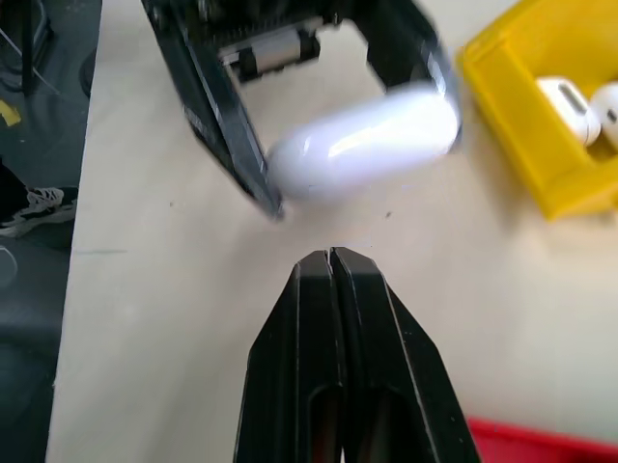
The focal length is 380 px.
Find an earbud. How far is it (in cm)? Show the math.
Position in the image: (565, 96)
Opposite edges: (551, 77), (596, 139)
Apparent span = sqrt((596 - 551)^2 + (139 - 77)^2) = 77 px
True span: about 4.5 cm
Depth = focal length * true span / apparent span = 380 * 4.5 / 77 = 22.2 cm
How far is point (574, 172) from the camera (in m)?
0.178
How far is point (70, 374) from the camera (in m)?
0.161
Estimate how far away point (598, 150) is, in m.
0.224
